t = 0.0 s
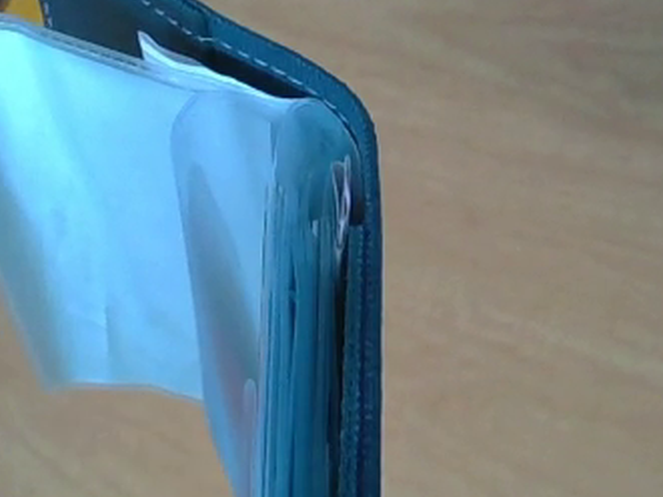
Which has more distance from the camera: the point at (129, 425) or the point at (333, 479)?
The point at (129, 425)

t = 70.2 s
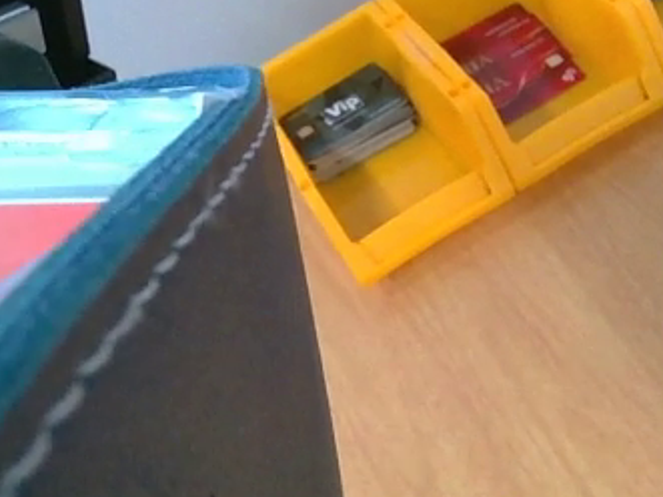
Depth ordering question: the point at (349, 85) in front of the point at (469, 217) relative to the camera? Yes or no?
No

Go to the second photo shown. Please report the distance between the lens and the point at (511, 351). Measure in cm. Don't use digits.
Forty-nine centimetres

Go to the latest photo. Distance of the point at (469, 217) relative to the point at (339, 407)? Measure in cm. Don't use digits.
Fifteen centimetres

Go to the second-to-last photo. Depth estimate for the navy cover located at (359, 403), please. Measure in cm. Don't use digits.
Seven centimetres

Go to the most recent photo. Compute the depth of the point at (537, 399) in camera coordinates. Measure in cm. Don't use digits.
Forty-seven centimetres

